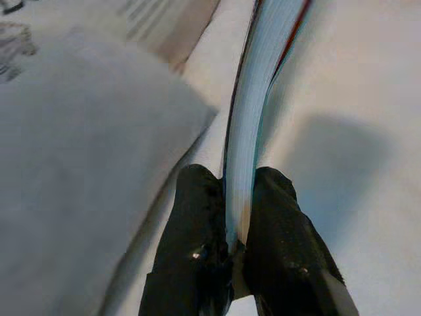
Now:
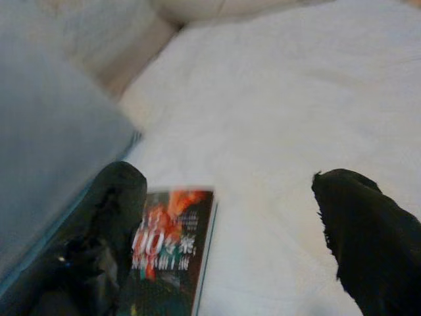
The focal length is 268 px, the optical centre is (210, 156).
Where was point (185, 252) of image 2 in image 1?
hidden
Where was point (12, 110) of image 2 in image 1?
[98, 105]
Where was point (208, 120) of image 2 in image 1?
[289, 85]
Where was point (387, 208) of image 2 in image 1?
on the gripper
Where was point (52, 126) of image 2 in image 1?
[136, 116]
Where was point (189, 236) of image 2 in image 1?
hidden
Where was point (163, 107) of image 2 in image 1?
[232, 77]
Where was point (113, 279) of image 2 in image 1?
on the gripper
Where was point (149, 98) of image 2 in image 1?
[214, 70]
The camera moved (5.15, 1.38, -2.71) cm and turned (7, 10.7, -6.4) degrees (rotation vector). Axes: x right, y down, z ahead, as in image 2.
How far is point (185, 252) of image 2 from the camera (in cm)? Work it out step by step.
In image 1: hidden, so can't triangulate
Estimated depth ≈ 25.7 cm
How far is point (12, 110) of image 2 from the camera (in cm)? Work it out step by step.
In image 1: (98, 105)
Lens distortion: small
Without the rotation = (98, 105) rotated by (-7, -10.7, 6.4) degrees = (42, 119)
Shift in x = 42 - 12 = 30 px
Pixels from centre = 42 - 210 = -168 px
Depth = (focal length * move right - pixels from centre * move ahead) / shift = (268 * 5.15 - (-168) * (-2.71)) / 30 = (1380.2 - 455.28) / 30 = 924.92 / 30 = 30.8 cm
